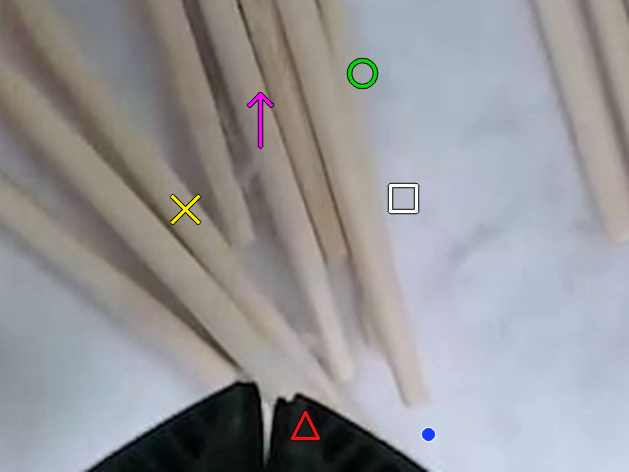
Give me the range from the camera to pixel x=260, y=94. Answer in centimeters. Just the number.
16.2
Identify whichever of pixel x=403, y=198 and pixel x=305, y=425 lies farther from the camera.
pixel x=403, y=198
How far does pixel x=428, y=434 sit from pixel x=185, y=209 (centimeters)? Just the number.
5.4
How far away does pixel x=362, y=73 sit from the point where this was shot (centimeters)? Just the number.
16.7
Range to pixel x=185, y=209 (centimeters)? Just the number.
16.0
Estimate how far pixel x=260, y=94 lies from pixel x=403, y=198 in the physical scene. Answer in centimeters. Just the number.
2.9
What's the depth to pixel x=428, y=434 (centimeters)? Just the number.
16.6
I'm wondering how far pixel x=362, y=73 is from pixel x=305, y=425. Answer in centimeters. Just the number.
6.6
